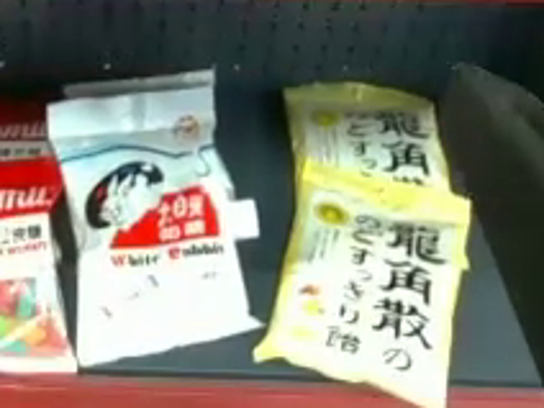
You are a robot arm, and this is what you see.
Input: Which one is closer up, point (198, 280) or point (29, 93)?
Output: Point (198, 280)
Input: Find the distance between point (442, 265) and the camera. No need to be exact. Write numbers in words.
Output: Twenty-eight inches
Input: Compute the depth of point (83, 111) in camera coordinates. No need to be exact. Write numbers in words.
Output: Twenty-seven inches
